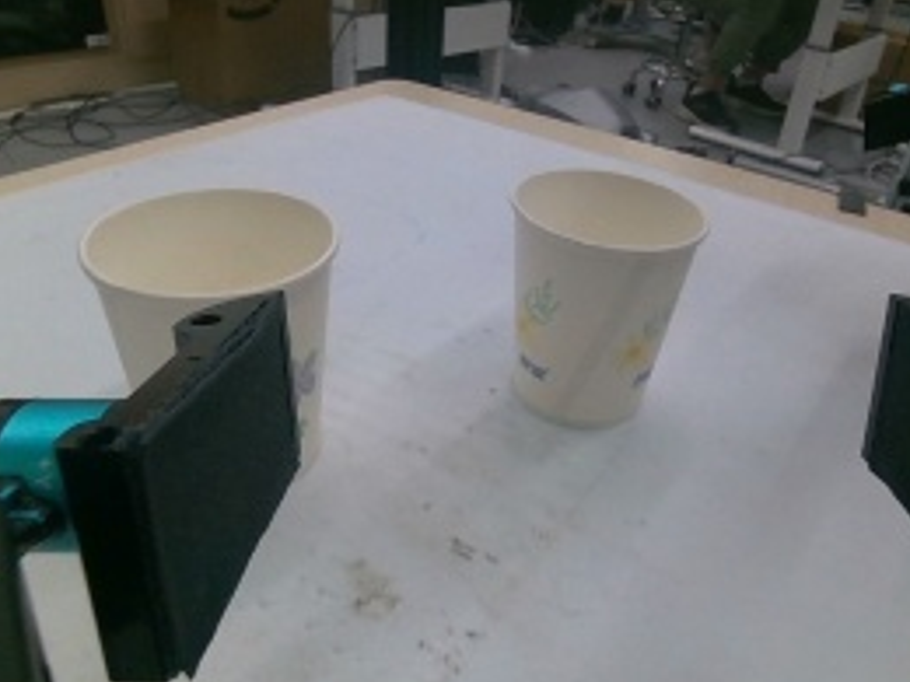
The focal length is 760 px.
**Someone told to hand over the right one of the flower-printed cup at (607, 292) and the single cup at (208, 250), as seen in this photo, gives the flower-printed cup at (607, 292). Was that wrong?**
No.

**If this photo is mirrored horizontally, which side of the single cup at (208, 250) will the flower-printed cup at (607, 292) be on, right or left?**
Left.

